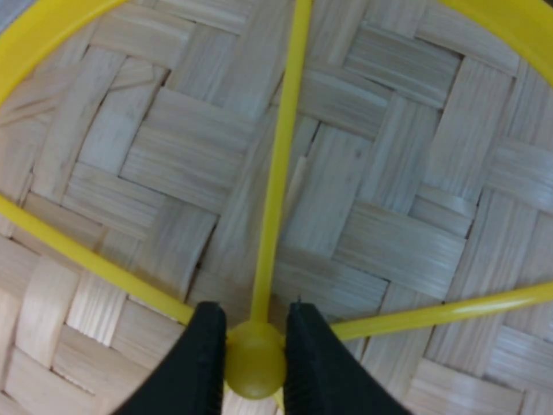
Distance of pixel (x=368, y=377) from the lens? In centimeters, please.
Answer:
8.6 centimeters from the camera.
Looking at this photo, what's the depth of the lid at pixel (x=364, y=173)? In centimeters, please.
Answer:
It's roughly 12.5 centimeters from the lens.
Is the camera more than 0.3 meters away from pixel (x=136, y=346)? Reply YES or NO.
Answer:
NO.
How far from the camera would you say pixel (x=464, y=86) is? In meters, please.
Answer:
It's roughly 0.126 meters from the lens.
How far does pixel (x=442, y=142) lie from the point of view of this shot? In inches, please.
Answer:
It's roughly 4.9 inches from the lens.
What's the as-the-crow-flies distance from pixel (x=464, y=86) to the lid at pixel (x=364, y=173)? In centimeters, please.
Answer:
Best guess: 3.1 centimeters.
